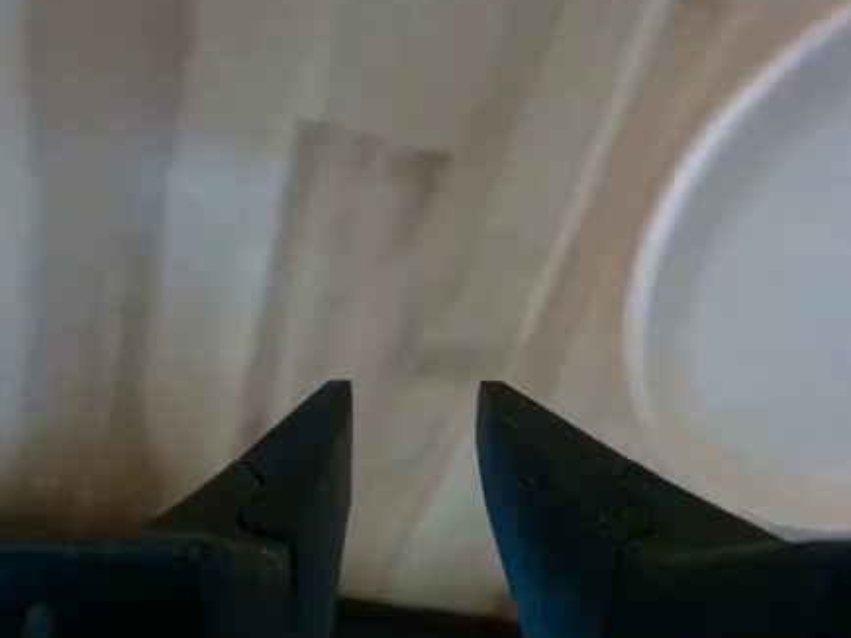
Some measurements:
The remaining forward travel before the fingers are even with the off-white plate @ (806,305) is 10.3 cm.
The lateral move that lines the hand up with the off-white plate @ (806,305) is 13.8 cm to the right.
